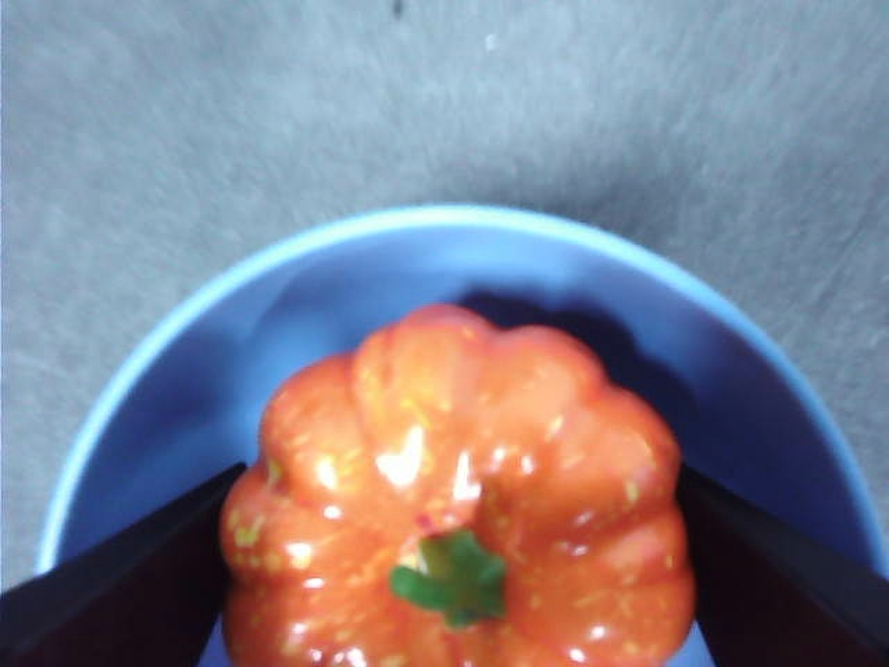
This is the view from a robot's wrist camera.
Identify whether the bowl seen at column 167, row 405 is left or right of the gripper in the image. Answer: left
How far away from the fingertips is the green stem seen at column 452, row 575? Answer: approx. 35mm
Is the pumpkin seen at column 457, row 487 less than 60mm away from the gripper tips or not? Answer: yes
